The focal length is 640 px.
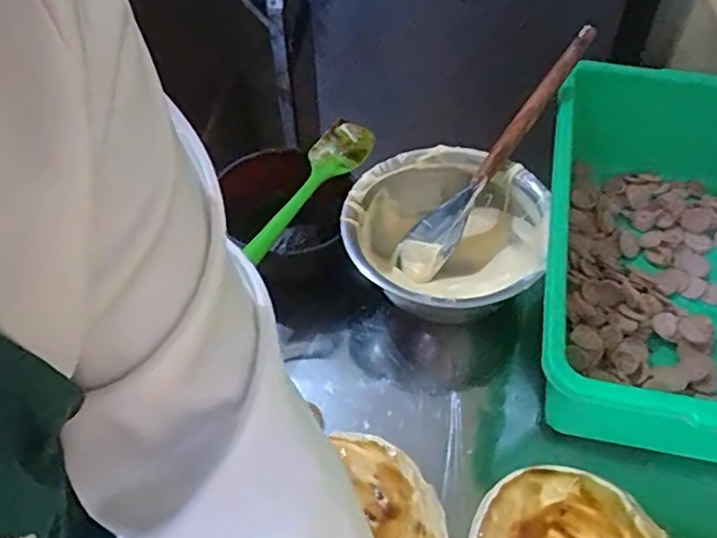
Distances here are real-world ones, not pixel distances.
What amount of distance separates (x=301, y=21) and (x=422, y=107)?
0.296 m

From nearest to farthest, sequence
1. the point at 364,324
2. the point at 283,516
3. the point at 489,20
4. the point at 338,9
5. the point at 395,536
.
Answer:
the point at 283,516
the point at 395,536
the point at 364,324
the point at 489,20
the point at 338,9

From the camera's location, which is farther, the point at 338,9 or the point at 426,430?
the point at 338,9

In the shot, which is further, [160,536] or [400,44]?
[400,44]

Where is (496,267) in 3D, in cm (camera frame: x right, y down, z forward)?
(14.1, -0.2, 64.4)

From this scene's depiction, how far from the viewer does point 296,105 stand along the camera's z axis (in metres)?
1.443

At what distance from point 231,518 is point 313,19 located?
1.115m

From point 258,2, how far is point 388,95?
0.332 meters

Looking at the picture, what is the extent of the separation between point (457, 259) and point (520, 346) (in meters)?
0.124

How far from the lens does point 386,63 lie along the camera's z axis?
4.125 ft

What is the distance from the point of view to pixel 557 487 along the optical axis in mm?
492

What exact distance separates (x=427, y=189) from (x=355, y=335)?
17.2 cm

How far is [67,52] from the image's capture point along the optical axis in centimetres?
16.8

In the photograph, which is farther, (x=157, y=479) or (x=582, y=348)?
(x=582, y=348)

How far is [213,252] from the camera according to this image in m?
0.269

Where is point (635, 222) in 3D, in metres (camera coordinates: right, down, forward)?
(0.304, -0.051, 0.685)

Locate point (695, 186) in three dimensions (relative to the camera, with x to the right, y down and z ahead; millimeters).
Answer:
(384, -94, 709)

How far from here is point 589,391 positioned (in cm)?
42.5

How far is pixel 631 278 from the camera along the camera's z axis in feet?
2.029

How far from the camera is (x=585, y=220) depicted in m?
0.678

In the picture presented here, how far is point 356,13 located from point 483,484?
939 mm

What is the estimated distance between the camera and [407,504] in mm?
482

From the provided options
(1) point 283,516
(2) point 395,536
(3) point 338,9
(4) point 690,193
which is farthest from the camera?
(3) point 338,9
